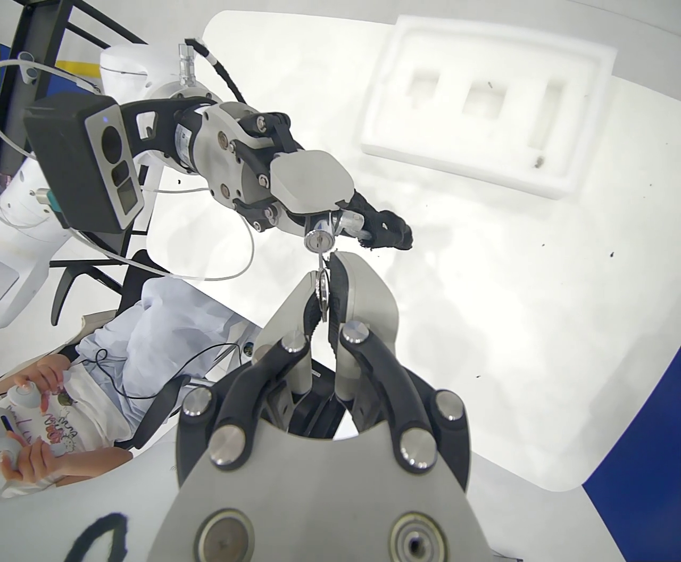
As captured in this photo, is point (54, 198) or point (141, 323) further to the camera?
point (141, 323)

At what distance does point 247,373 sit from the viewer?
0.246 feet

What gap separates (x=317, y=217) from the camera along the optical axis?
153 mm

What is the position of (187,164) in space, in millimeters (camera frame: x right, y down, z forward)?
(-127, -91, 217)

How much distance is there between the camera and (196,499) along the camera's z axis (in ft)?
0.16

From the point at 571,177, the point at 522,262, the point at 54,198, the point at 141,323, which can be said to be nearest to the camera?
the point at 54,198

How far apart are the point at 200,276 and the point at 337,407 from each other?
610mm

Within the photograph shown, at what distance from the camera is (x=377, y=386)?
0.07 meters

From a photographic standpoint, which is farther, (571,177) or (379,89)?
(379,89)

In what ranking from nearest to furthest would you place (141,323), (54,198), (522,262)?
(54,198) → (522,262) → (141,323)

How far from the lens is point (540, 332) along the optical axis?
14.36 inches

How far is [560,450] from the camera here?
1.171 ft

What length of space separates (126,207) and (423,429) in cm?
18.5

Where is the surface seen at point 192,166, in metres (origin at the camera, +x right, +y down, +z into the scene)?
(-0.119, -0.086, 0.211)

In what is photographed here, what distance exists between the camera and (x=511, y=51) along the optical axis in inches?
12.82

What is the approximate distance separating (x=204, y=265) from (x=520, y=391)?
64.6 centimetres

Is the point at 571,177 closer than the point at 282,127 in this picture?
No

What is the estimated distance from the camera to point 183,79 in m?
0.20

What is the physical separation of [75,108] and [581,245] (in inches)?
20.99

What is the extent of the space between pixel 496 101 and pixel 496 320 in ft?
1.06

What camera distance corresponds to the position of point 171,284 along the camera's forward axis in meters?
0.59

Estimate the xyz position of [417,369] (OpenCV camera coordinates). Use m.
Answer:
(0.145, 0.172, 0.429)

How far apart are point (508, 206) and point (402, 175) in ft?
0.56
